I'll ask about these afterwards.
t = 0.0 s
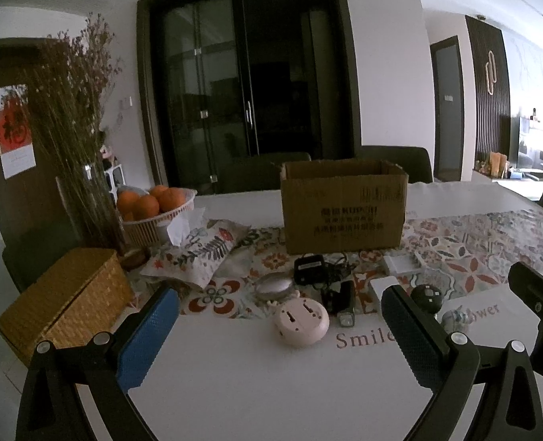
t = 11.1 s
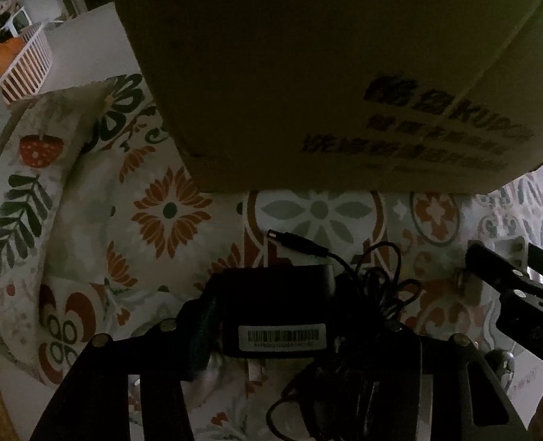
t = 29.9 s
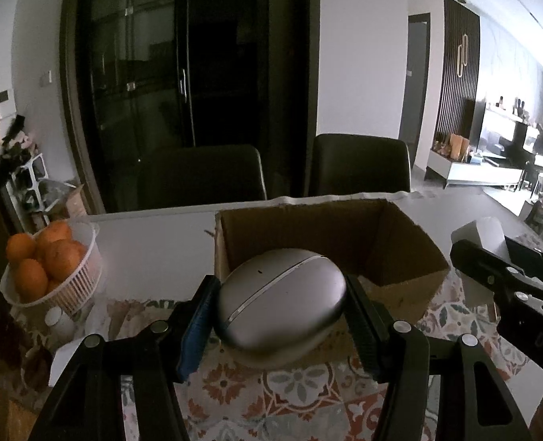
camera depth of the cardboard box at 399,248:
0.30 m.
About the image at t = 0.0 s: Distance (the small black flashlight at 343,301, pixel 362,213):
0.18 m.
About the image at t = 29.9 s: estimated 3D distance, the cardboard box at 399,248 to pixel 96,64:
1.75 m.
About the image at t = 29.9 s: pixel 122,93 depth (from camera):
1.14 m.
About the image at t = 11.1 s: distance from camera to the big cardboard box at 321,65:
0.05 m.
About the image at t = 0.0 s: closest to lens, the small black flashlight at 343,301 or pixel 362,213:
The small black flashlight at 343,301.
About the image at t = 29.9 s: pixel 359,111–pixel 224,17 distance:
1.00 m.
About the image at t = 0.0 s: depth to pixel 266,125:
1.68 m.
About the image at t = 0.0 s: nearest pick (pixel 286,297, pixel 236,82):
Pixel 286,297.
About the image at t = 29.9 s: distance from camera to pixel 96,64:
0.98 m.
